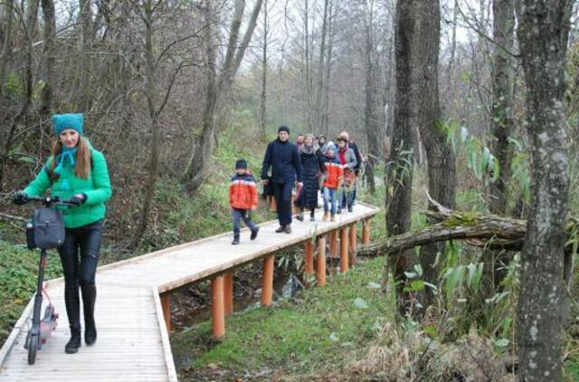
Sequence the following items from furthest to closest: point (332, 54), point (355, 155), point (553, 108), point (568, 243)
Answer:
point (332, 54) > point (355, 155) > point (568, 243) > point (553, 108)

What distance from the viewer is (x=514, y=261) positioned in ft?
15.4

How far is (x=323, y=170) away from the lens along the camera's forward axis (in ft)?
42.9

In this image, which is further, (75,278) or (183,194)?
(183,194)

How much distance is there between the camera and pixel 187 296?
11.0 m

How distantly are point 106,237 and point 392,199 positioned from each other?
6.99 metres

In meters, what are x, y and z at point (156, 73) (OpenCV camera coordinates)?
(-2.58, -2.26, 11.30)

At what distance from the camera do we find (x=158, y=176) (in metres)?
14.8

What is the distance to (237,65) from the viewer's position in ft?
49.2

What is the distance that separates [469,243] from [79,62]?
9.27 metres

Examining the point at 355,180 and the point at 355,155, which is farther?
the point at 355,155

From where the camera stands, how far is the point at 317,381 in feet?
19.2

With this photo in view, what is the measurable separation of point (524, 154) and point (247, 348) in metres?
4.82

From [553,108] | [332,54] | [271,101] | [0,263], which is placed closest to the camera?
[553,108]

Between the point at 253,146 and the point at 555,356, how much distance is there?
22.2 metres

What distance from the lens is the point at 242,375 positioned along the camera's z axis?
281 inches

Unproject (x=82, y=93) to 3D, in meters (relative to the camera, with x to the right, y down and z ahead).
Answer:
(-4.16, -1.96, 11.75)

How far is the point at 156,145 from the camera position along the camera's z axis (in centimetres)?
1114

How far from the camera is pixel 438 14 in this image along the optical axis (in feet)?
21.8

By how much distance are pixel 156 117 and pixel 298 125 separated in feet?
97.2

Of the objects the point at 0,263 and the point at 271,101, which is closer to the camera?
the point at 0,263

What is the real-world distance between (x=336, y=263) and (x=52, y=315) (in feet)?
34.0

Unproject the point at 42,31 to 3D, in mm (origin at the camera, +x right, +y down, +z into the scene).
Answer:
(-4870, -3155, 11547)
